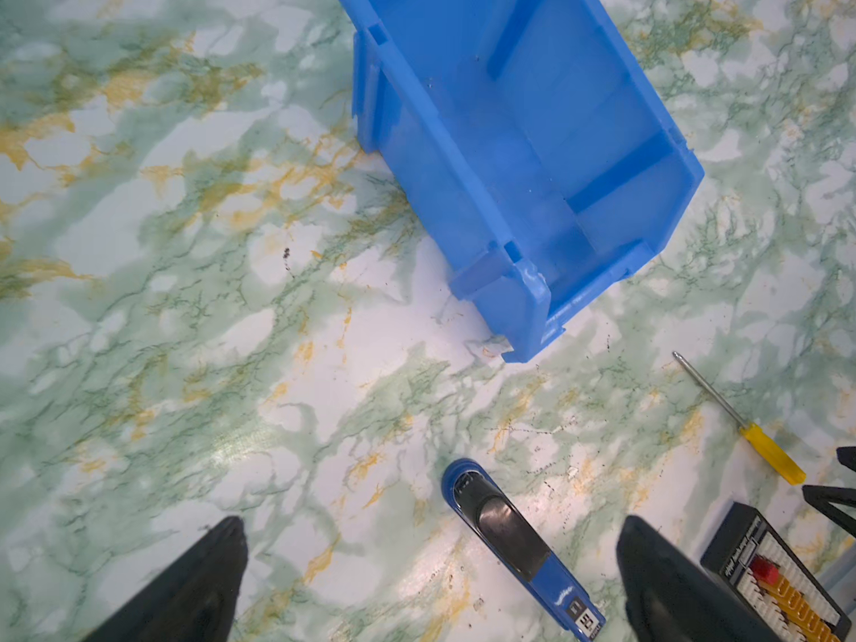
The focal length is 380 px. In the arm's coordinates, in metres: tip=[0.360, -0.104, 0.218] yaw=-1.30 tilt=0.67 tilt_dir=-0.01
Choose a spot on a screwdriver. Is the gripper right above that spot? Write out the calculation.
Screwdriver: at (767, 448)
Going straight down, the gripper lands at: (365, 438)
Gap right in the image: about 0.373 m
Gap up in the image: about -0.020 m
Image right, in the arm's axes = (cos(yaw), sin(yaw)) = (cos(-1.30), sin(-1.30)) = (0.267, -0.964)
Image up, in the arm's axes = (-sin(yaw), cos(yaw)) = (0.964, 0.267)
Move = gap right * image right + gap up * image up = 0.373 * (0.267, -0.964) + (-0.020) * (0.964, 0.267) = (0.080, -0.365) m
New position = tip + move = (0.360, -0.104) + (0.080, -0.365) = (0.440, -0.469) m
Distance to move = sqrt(0.080^2 + (-0.365)^2) = 0.374 m
Lined up (within 0.02 m)? 0.374 >= 0.02, so no
